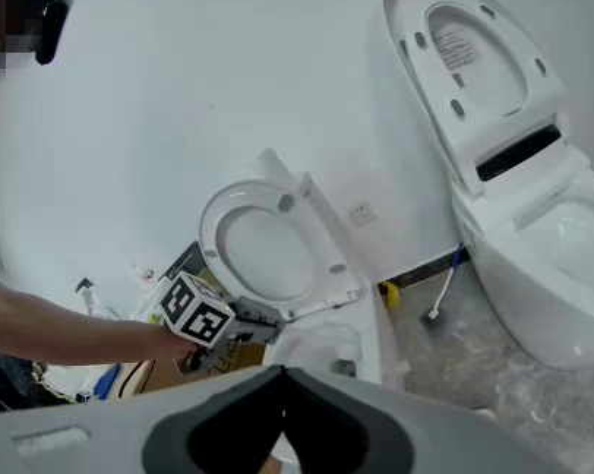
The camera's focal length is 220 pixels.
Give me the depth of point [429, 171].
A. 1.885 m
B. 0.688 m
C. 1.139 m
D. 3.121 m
B
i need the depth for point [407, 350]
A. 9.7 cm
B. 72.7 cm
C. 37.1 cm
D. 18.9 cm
B
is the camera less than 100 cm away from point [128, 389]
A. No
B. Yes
B
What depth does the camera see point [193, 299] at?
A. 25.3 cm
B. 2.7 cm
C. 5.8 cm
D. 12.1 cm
A
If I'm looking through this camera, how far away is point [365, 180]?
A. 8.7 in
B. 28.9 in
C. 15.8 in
B
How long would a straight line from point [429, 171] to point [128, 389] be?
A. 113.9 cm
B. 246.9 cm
A
